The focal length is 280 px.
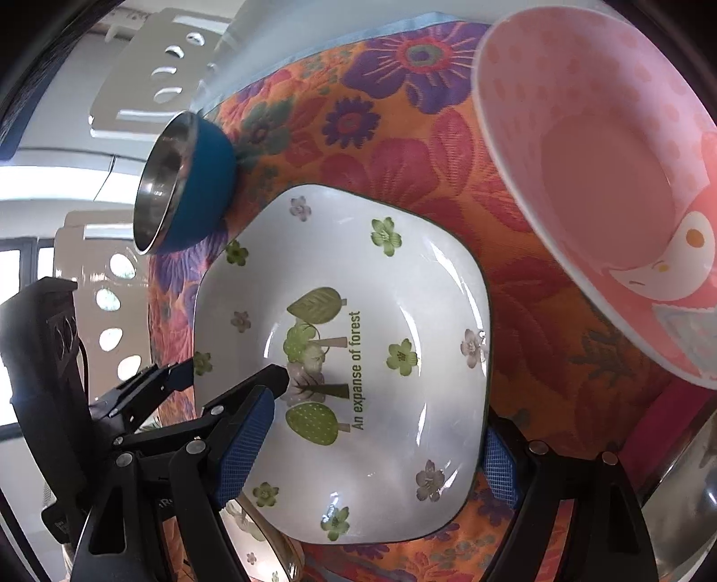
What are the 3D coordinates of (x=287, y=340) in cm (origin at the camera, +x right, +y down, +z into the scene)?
(-4.6, 1.5, 16.9)

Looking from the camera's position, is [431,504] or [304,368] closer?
[431,504]

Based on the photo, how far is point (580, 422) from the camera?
9.7cm

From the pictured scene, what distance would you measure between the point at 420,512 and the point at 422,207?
149 millimetres

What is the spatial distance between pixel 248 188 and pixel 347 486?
21.5cm

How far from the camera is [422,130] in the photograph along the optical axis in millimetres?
121

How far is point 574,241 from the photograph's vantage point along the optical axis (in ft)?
0.309

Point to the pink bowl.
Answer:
[605,188]

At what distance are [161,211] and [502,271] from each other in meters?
0.255

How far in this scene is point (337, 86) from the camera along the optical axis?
0.141m

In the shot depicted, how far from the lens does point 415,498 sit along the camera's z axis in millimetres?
113

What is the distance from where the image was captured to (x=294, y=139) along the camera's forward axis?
160 millimetres

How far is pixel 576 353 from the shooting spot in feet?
0.323

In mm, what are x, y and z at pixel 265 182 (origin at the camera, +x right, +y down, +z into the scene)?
(-69, -96, 174)

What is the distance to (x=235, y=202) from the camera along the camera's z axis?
0.623ft

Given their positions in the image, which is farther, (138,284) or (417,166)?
(138,284)

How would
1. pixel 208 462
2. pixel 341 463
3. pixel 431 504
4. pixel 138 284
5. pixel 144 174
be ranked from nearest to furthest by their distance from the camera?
1. pixel 208 462
2. pixel 431 504
3. pixel 341 463
4. pixel 144 174
5. pixel 138 284

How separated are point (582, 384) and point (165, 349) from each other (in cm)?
38.2
